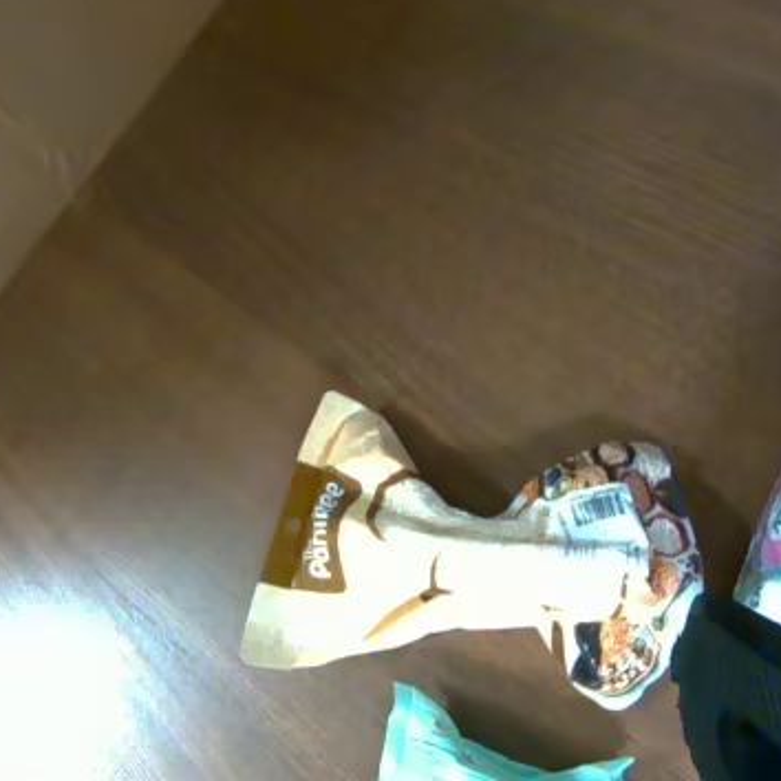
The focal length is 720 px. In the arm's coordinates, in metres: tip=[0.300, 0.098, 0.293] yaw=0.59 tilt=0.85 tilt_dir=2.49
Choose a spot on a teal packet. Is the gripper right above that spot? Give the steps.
Teal packet: at (431, 746)
Going straight down, the gripper lands at: (527, 635)
Gap right in the image ≈ -0.045 m
Gap up in the image ≈ -0.051 m
Image right, in the arm's axes = (cos(yaw), sin(yaw)) = (cos(0.59), sin(0.59)) = (0.831, 0.556)
Image up, in the arm's axes = (-sin(yaw), cos(yaw)) = (-0.556, 0.831)
Move = gap right · image right + gap up · image up = -0.045 · (0.831, 0.556) + (-0.051) · (-0.556, 0.831) = (-0.009, -0.067) m
Goal = tip + move = (0.300, 0.098) + (-0.009, -0.067) = (0.291, 0.031) m
Length of the move = √((-0.009)² + (-0.067)²) = 0.068 m
Lined up (within 0.02 m)? 0.068 ≥ 0.02, so no
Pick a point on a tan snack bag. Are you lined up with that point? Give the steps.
Tan snack bag: at (393, 570)
Going straight down, the gripper lands at: (527, 635)
Gap right in the image ≈ -0.059 m
Gap up in the image ≈ 0.030 m
Image right, in the arm's axes = (cos(yaw), sin(yaw)) = (cos(0.59), sin(0.59)) = (0.831, 0.556)
Image up, in the arm's axes = (-sin(yaw), cos(yaw)) = (-0.556, 0.831)
Move = gap right · image right + gap up · image up = -0.059 · (0.831, 0.556) + 0.030 · (-0.556, 0.831) = (-0.066, -0.008) m
Goal = tip + move = (0.300, 0.098) + (-0.066, -0.008) = (0.234, 0.090) m
Length of the move = √((-0.066)² + (-0.008)²) = 0.066 m
Lined up (within 0.02 m)? 0.066 ≥ 0.02, so no
